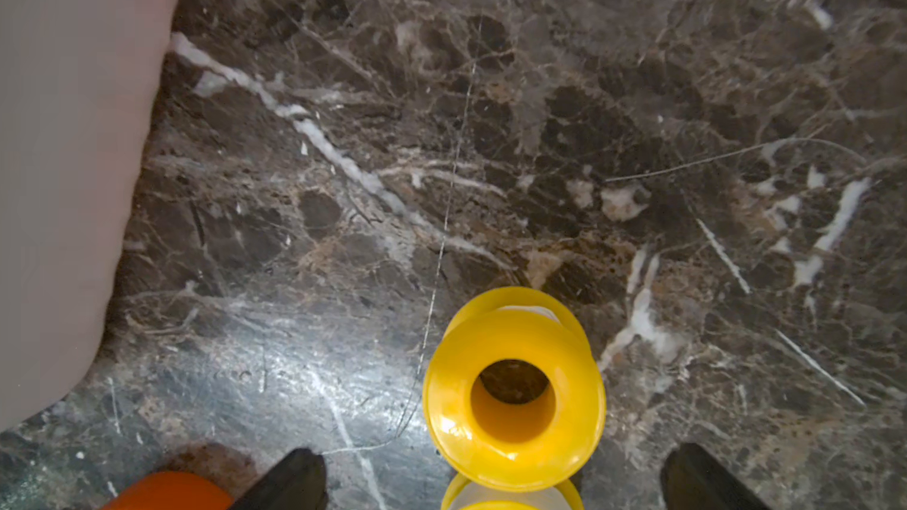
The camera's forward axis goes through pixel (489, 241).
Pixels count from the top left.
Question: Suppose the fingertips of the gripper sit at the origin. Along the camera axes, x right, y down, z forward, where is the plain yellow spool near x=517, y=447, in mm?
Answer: (7, 12, 34)

